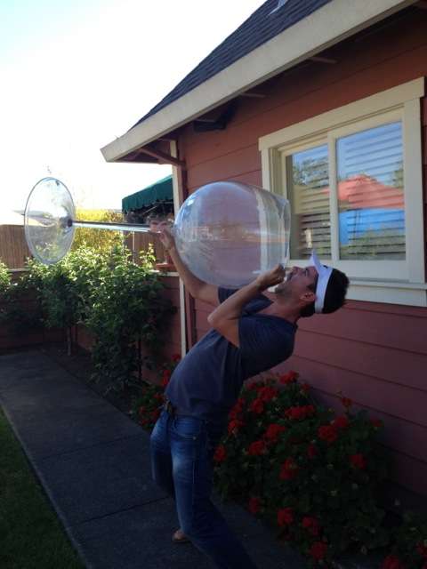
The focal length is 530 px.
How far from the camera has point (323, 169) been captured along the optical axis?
149 inches

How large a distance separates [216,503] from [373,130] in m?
2.62

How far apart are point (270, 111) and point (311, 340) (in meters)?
1.74

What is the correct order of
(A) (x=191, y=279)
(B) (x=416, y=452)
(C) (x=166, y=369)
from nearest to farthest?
1. (A) (x=191, y=279)
2. (B) (x=416, y=452)
3. (C) (x=166, y=369)

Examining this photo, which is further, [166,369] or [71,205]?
[166,369]

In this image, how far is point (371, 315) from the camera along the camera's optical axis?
3.31 m

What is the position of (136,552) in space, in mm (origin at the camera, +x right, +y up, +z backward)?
(-439, -1531, -3049)

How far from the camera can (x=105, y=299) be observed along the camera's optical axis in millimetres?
6020

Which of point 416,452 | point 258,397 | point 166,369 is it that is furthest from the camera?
point 166,369

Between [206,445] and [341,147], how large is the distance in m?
2.23

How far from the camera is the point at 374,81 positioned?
313 cm

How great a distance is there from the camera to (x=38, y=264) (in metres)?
9.51

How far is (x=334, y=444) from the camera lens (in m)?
3.02

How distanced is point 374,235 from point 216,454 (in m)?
1.77

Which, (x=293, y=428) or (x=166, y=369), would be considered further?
(x=166, y=369)

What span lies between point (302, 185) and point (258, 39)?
1.14 metres

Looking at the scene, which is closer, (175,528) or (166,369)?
(175,528)

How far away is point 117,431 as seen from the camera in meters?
5.06

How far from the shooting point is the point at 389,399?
10.6 ft

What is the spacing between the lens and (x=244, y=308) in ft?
7.47

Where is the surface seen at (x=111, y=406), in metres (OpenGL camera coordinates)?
(-1.12, -1.35, -5.89)

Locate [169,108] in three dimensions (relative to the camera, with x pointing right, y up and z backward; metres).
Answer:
(-0.36, 1.42, -4.31)

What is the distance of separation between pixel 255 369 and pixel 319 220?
6.51 feet
